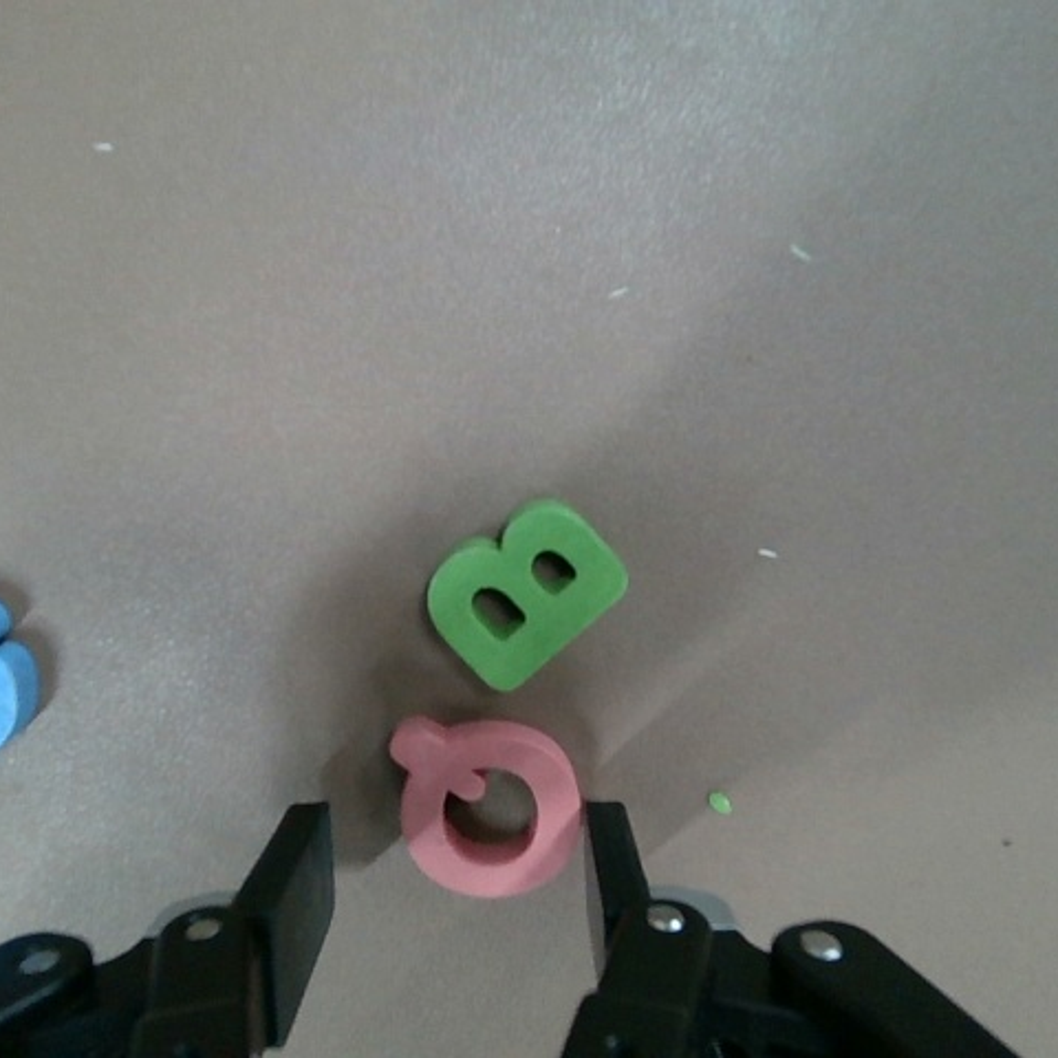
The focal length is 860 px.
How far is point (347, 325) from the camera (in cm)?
14.3
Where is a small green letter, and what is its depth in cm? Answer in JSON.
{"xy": [510, 605], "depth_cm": 14.9}
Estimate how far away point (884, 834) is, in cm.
16.2
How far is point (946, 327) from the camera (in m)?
0.144
